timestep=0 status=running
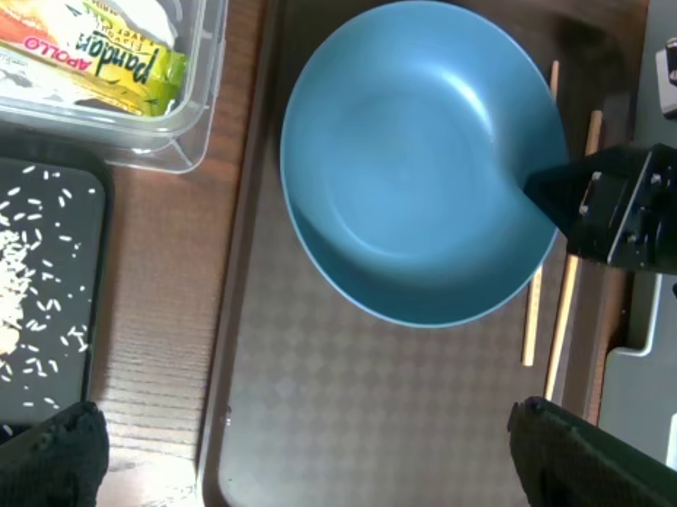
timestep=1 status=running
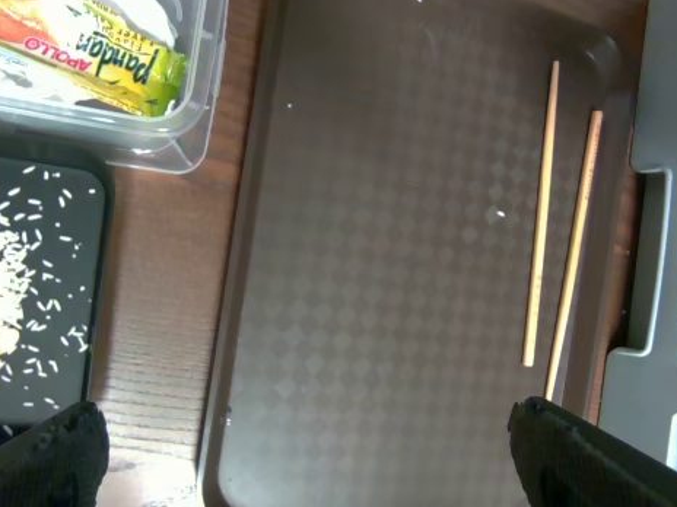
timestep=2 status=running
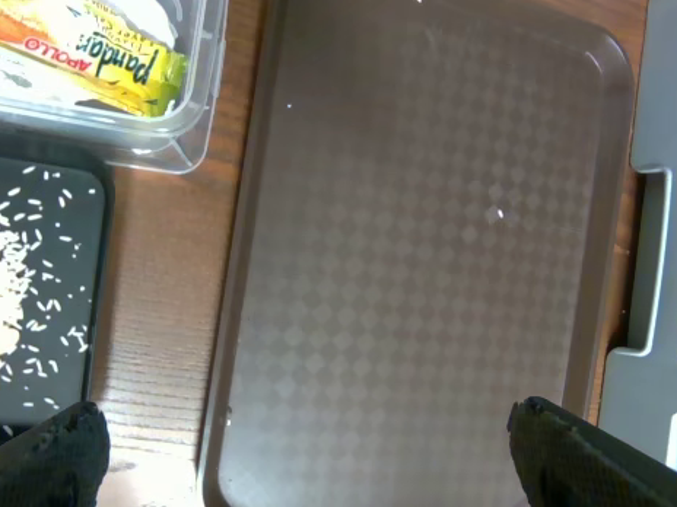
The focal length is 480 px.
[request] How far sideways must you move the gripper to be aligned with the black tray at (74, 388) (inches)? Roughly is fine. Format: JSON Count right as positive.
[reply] {"right_in": -6}
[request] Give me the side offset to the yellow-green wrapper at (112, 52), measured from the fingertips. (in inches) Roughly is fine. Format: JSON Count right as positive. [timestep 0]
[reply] {"right_in": -4}
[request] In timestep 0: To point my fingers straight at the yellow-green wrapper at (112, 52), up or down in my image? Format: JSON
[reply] {"result": "up"}
